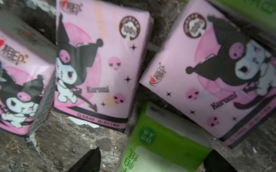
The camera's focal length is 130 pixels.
Question: need distance the green pack located at <157, 160> to pixel <175, 153>
Answer: 0.014 m

Question: How far does the camera sit from the green pack located at <157, 160>?
Options: 0.088 m | 0.440 m | 0.257 m | 0.150 m
Answer: 0.088 m

Question: Straight-line distance, pixel <145, 117> to pixel <197, 67>?
Options: 0.044 m | 0.076 m
Answer: 0.044 m

Question: Taking 0.04 m as the threshold, is pixel <145, 117> beyond it from the camera?
Options: Yes | No
Answer: Yes

Question: Checking: how far is pixel <164, 12> from my camera right now?
Options: 0.047 m | 0.027 m | 0.083 m | 0.147 m
Answer: 0.083 m

